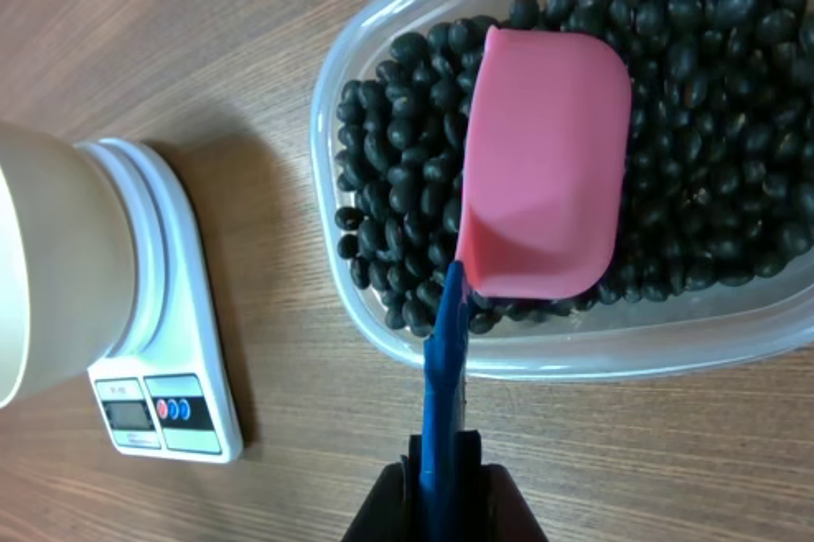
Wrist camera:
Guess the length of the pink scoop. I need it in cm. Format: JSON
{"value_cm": 6.7}
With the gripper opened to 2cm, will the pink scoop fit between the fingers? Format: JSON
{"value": false}
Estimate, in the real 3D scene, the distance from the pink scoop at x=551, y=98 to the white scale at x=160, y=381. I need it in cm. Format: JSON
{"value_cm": 32.4}
